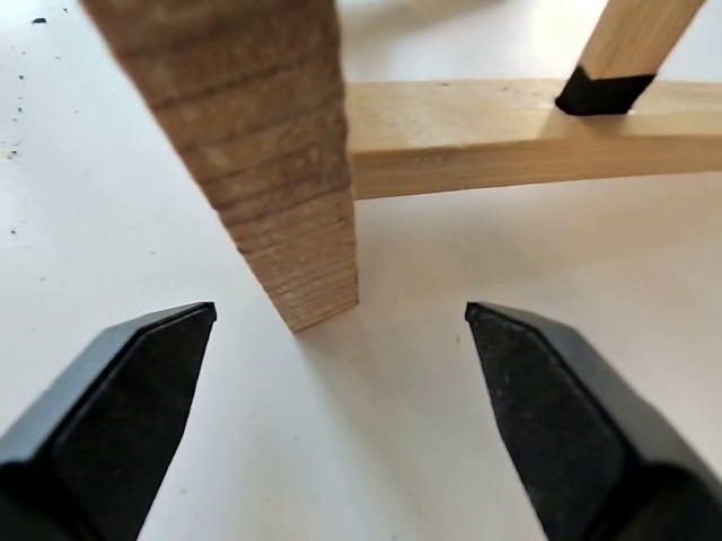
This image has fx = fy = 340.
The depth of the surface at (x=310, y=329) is 11 centimetres.
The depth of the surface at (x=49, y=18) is 18 centimetres.
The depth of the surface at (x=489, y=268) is 12 centimetres.
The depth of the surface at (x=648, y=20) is 7 centimetres.
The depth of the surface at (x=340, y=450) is 10 centimetres.
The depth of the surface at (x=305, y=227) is 7 centimetres.
